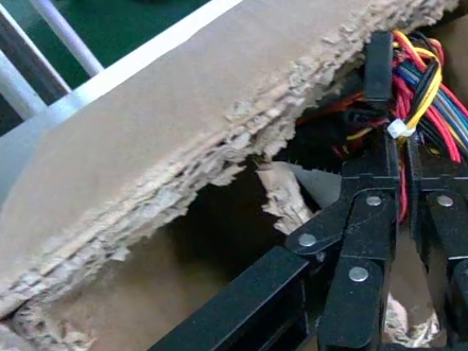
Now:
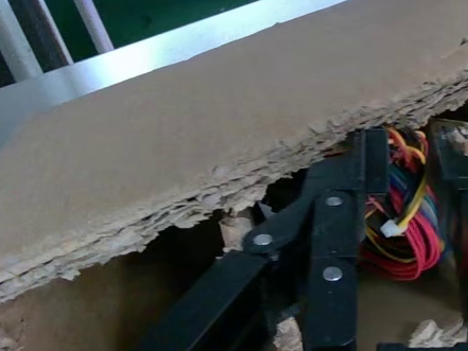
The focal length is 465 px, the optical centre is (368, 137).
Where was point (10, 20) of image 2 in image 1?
[10, 72]
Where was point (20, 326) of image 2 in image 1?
[88, 322]
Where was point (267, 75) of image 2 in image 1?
[267, 17]
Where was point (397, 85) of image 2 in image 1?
out of view
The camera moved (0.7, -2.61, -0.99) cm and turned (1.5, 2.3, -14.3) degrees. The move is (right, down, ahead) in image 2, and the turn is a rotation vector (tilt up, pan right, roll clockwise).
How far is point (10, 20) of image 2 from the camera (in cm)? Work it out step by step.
Same point in image 1: (10, 72)
Lens distortion: too large to triangulate
Estimated depth ~ 46.5 cm
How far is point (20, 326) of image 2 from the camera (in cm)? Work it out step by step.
Same point in image 1: (88, 322)
Lens distortion: too large to triangulate
Estimated depth ~ 16.1 cm
